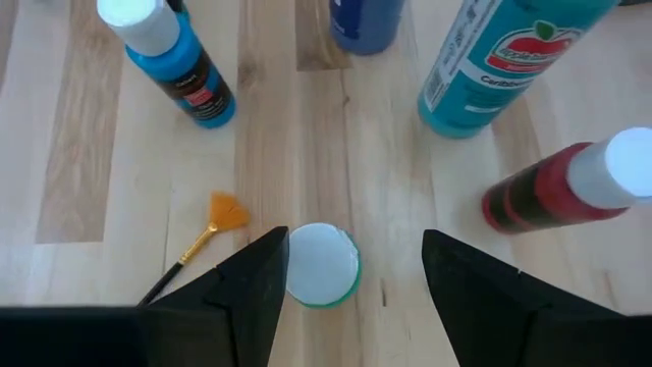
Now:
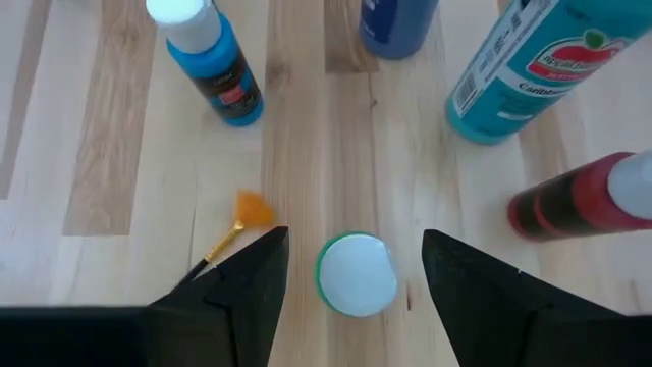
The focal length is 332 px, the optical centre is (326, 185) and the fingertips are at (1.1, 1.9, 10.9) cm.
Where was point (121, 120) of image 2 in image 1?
[92, 125]
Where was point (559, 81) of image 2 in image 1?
[519, 72]
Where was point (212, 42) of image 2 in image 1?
[170, 44]
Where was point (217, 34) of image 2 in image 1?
[175, 35]
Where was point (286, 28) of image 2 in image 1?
[257, 26]
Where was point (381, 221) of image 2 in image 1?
[356, 219]
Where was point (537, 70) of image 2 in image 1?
[496, 63]
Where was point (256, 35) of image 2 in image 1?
[226, 34]
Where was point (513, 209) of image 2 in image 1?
[487, 202]
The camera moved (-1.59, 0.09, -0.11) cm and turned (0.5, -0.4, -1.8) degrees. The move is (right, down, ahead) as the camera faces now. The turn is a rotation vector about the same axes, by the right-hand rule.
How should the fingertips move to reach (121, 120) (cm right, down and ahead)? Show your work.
Same point in image 1: (92, 125)
Lens distortion: small
Corrected for the turn = (92, 125) rotated by (-0.5, 0.4, 1.8) degrees = (98, 121)
Parallax in x = 98 − 121 = -23 px
Pixels from centre = 98 − 326 = -228 px
Depth = (focal length × move right − pixels from centre × move ahead) ÷ parallax = (332 × (-1.59) − (-228) × (-0.11)) ÷ (-23) = (-527.88 − 25.08) ÷ (-23) = -552.96 ÷ (-23) = 24.0 cm
Right of the camera = (x − centre x) × depth ÷ focal length = (121 − 326) × 24.0 ÷ 332 = -14.8 cm
Down from the camera = (y − centre y) × depth ÷ focal length = (120 − 185) × 24.0 ÷ 332 = -4.7 cm
Offset = (right, down, depth) − fingertips = (-14.8, -4.7, 24.0) − (1.1, 1.9, 10.9) = (-15.9, -6.6, 13.1) cm
Between the fingers? no
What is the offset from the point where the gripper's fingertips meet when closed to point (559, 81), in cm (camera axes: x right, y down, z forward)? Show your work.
Same point in image 1: (519, 72)
Lens distortion: small
Corrected for the turn = (519, 72) rotated by (-0.5, 0.4, 1.8) degrees = (525, 81)
Parallax in x = 525 − 559 = -34 px
Pixels from centre = 525 − 326 = 199 px
Depth = (focal length × move right − pixels from centre × move ahead) ÷ parallax = (332 × (-1.59) − 199 × (-0.11)) ÷ (-34) = (-527.88 − (-21.89)) ÷ (-34) = -505.99 ÷ (-34) = 14.9 cm
Right of the camera = (x − centre x) × depth ÷ focal length = (559 − 326) × 14.9 ÷ 332 = 10.5 cm
Down from the camera = (y − centre y) × depth ÷ focal length = (81 − 185) × 14.9 ÷ 332 = -4.7 cm
Offset = (right, down, depth) − fingertips = (10.5, -4.7, 14.9) − (1.1, 1.9, 10.9) = (9.4, -6.6, 4.0) cm
Between the fingers? no
